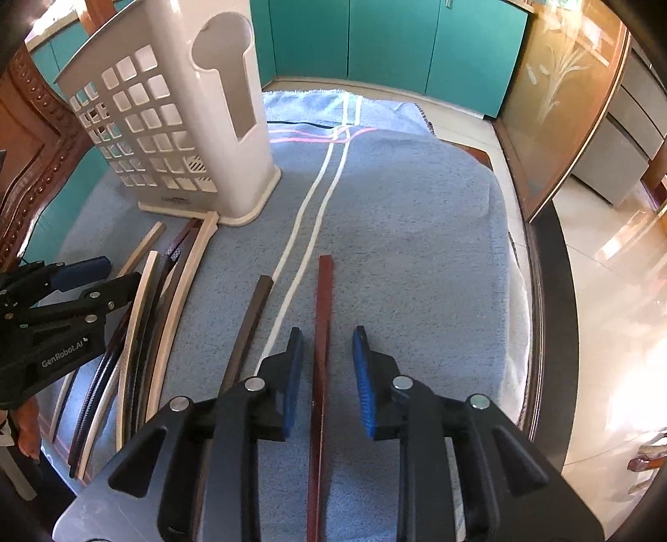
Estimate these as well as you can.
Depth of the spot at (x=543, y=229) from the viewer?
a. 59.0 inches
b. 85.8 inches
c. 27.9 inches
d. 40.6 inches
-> c
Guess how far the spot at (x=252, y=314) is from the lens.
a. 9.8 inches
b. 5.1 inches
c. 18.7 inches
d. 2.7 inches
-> b
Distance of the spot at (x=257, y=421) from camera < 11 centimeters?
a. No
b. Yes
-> b
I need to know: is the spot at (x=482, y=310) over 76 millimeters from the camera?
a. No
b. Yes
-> b
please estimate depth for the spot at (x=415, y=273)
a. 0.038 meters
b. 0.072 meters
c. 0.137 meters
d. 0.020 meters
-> c
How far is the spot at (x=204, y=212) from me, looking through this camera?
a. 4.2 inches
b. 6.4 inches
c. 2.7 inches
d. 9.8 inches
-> b
